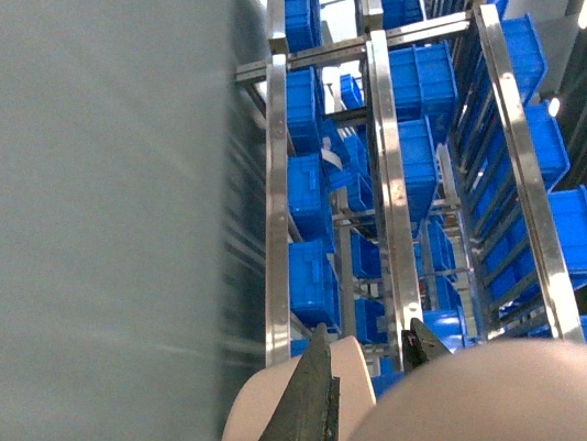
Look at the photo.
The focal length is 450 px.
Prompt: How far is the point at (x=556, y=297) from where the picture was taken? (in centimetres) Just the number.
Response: 151.7

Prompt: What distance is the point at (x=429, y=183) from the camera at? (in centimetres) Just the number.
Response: 188.6

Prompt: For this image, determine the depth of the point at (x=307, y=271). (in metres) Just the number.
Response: 1.945

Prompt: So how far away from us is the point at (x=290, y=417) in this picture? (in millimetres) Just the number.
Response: 75

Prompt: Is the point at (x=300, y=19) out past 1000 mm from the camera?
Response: Yes

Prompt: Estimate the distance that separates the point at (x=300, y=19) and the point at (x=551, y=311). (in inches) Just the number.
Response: 76.6

